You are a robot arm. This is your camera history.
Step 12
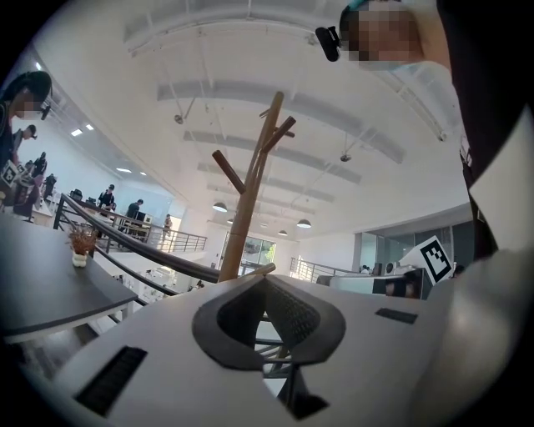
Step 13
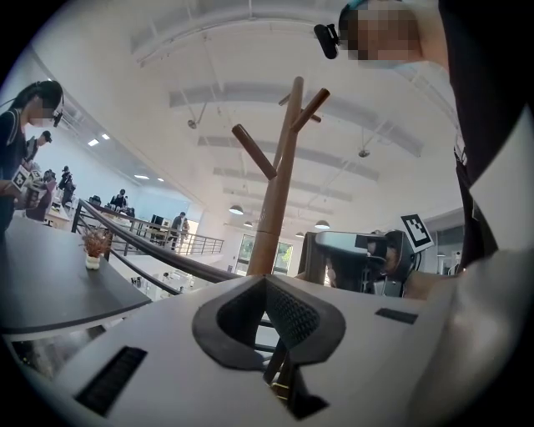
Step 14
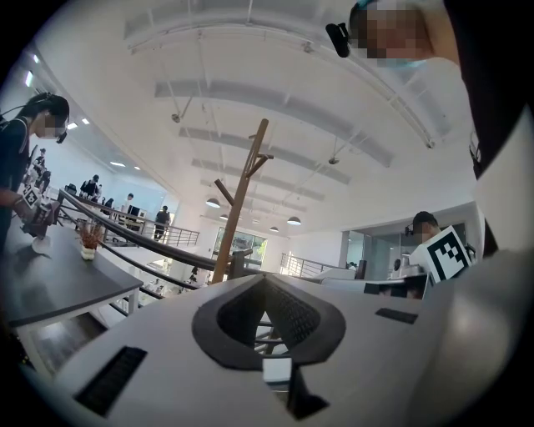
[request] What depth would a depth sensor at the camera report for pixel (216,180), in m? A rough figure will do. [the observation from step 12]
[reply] 5.2m.
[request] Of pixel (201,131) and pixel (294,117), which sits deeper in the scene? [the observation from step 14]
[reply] Pixel (201,131).
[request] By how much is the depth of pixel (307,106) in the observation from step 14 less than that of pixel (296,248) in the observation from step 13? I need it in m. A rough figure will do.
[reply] 4.5m.
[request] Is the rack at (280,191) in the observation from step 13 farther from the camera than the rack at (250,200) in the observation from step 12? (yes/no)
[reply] No.
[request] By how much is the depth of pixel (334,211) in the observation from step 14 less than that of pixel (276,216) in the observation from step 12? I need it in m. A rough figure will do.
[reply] 2.5m.
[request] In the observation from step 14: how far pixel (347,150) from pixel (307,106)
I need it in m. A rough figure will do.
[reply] 1.4m.
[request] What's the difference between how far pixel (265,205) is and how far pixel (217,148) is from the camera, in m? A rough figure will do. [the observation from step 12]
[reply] 2.9m.
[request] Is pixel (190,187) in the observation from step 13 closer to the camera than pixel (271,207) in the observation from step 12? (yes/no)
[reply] Yes.
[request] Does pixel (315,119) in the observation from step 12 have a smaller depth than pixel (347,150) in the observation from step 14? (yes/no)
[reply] Yes.
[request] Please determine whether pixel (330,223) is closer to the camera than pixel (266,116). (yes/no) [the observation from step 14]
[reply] No.
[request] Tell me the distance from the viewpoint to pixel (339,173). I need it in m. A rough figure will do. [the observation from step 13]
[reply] 3.3m.
